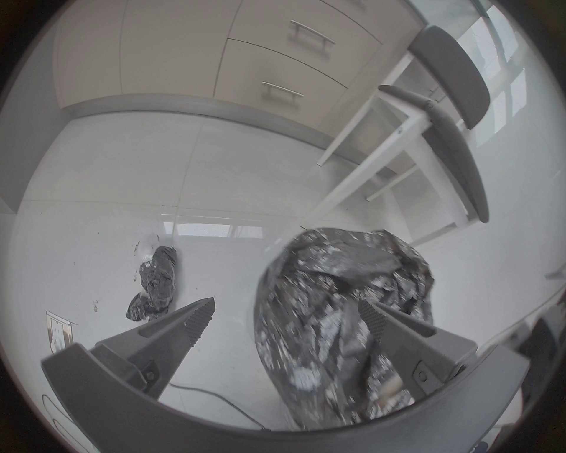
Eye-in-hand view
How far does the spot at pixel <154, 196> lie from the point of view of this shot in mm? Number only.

328

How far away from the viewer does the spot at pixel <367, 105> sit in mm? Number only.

400

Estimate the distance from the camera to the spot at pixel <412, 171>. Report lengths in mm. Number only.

536

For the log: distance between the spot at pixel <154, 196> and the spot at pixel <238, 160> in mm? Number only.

295

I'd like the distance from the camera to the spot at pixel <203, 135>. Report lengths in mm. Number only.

479

